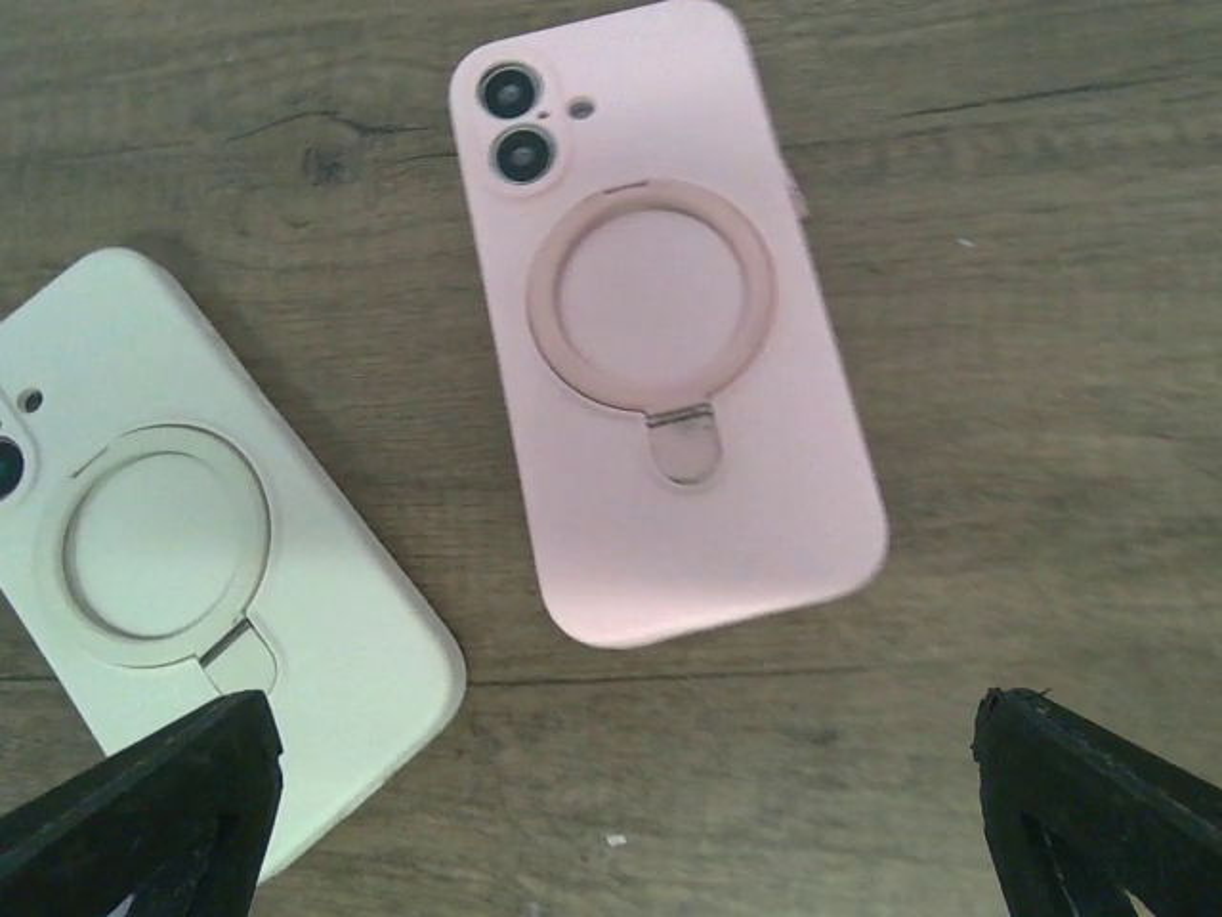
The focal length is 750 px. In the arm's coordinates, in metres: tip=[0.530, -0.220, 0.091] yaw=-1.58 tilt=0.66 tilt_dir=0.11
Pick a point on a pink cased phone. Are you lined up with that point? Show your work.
Pink cased phone: at (701, 491)
Spot straight below the gripper: (655, 693)
Offset right in the picture: about 0.012 m
Offset up in the picture: about 0.043 m
Picture right, in the arm's axes = (cos(yaw), sin(yaw)) = (cos(-1.58), sin(-1.58)) = (-0.009, -1.000)
Picture up, in the arm's axes = (-sin(yaw), cos(yaw)) = (1.000, -0.009)
Move = offset right * picture right + offset up * picture up = 0.012 * (-0.009, -1.000) + 0.043 * (1.000, -0.009) = (0.043, -0.012) m
New position = tip + move = (0.530, -0.220) + (0.043, -0.012) = (0.573, -0.232) m
Distance to move = sqrt(0.043^2 + (-0.012)^2) = 0.045 m
Lined up (within 0.02 m)? 0.045 >= 0.02, so no
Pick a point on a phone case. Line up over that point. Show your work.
Phone case: at (188, 562)
Spot straight below the gripper: (655, 693)
Offset right in the picture: about -0.107 m
Offset up in the picture: about 0.030 m
Picture right, in the arm's axes = (cos(yaw), sin(yaw)) = (cos(-1.58), sin(-1.58)) = (-0.009, -1.000)
Picture up, in the arm's axes = (-sin(yaw), cos(yaw)) = (1.000, -0.009)
Move = offset right * picture right + offset up * picture up = -0.107 * (-0.009, -1.000) + 0.030 * (1.000, -0.009) = (0.031, 0.107) m
New position = tip + move = (0.530, -0.220) + (0.031, 0.107) = (0.561, -0.113) m
Distance to move = sqrt(0.031^2 + 0.107^2) = 0.111 m
Lined up before moving (within 0.02 m)? 0.111 >= 0.02, so no
